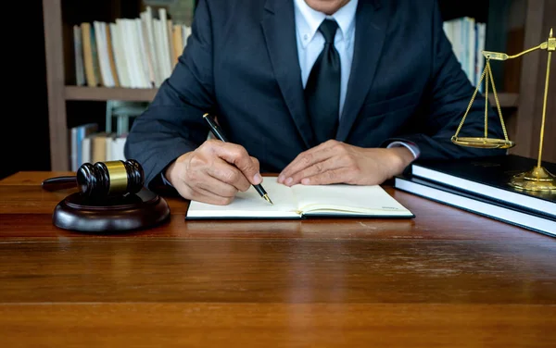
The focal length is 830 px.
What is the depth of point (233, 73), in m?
1.38
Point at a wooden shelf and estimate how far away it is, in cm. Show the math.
Pixel: (150, 93)
Edge pixels: (65, 93), (517, 97)
Size in pixels = √((517 − 65)² + (97 − 93)²) = 452 px
Real size ≈ 95.5 cm
Depth = focal length × real size ÷ size in pixels = 830 × 95.5 ÷ 452 = 175.4 cm
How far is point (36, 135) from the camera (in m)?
1.90
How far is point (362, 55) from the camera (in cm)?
136.8
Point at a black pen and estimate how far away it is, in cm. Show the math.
Pixel: (223, 139)
Edge pixels: (205, 114), (271, 204)
Size in pixels = √((271 − 205)² + (204 − 114)²) = 112 px
Real size ≈ 14.2 cm
Depth = focal length × real size ÷ size in pixels = 830 × 14.2 ÷ 112 = 105.2 cm
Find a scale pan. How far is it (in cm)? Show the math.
Pixel: (484, 142)
Edge pixels: (451, 140), (514, 144)
Size in pixels = √((514 − 451)² + (144 − 140)²) = 63 px
Real size ≈ 7.8 cm
Depth = focal length × real size ÷ size in pixels = 830 × 7.8 ÷ 63 = 102.8 cm
